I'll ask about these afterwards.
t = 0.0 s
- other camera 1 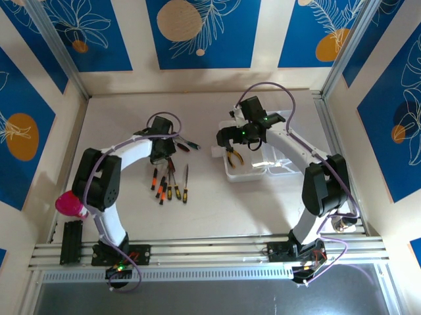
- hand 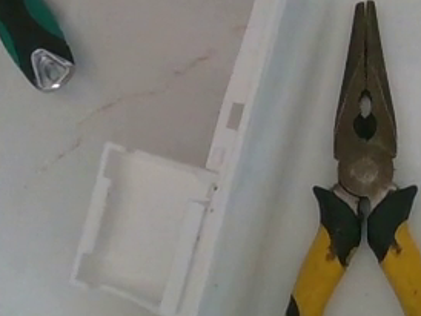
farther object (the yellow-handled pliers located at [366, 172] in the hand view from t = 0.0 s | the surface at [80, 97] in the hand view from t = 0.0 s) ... the surface at [80, 97] in the hand view from t = 0.0 s
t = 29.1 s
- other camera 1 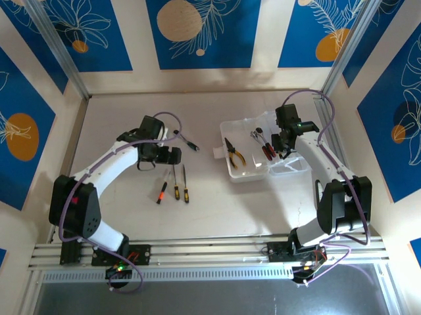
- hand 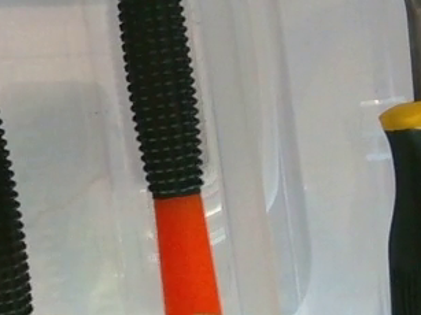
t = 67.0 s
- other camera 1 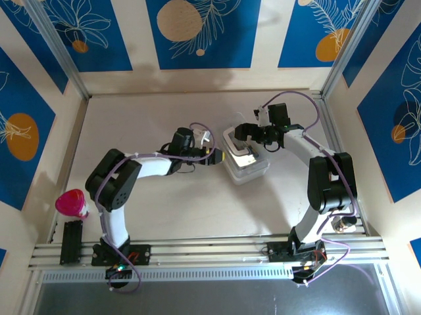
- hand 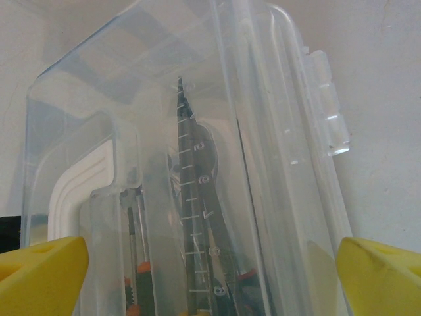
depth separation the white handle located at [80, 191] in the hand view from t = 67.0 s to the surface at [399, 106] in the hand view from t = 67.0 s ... 4.0 cm
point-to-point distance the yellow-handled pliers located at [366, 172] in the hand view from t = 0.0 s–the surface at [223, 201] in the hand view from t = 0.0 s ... 7.1 cm
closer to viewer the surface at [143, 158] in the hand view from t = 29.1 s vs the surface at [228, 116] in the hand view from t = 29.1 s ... the surface at [143, 158] in the hand view from t = 29.1 s
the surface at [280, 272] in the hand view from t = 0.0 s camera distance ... 22.3 cm
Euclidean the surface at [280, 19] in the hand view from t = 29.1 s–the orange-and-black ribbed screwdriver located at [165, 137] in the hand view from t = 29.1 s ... 15.0 cm
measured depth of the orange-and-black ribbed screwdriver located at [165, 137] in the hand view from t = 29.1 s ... 10.3 cm
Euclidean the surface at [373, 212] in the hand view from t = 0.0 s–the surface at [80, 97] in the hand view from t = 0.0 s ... 12.9 cm
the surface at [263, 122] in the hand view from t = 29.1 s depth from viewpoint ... 23.9 cm
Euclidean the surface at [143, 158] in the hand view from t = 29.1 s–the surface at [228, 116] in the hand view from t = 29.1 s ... 13.0 cm
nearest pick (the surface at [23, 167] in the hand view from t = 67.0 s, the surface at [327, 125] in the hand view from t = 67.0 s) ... the surface at [327, 125] in the hand view from t = 67.0 s
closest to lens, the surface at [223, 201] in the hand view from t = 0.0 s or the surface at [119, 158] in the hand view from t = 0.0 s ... the surface at [223, 201] in the hand view from t = 0.0 s
